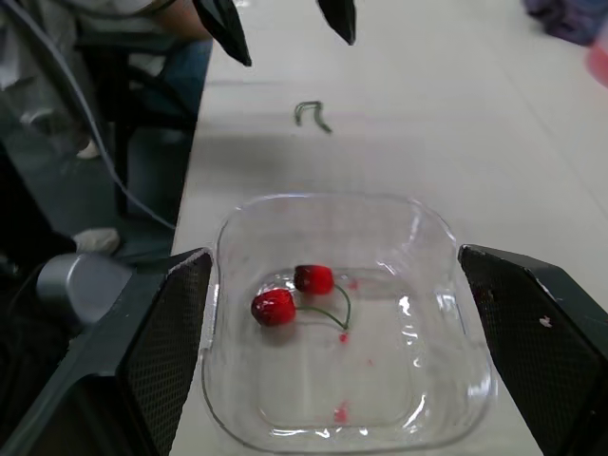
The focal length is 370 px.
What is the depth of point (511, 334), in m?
0.078
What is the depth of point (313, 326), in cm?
28.4
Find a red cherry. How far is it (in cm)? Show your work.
Position in the image: (273, 308)
Edges: (252, 314), (293, 302)
Size in pixels = √((293 − 252)² + (314 − 302)²) = 43 px
Actual size ≈ 3.0 cm
Distance from the camera = focal length × actual size ÷ size in pixels = 370 × 3.0 ÷ 43 = 25.8 cm
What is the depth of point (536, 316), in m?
0.070
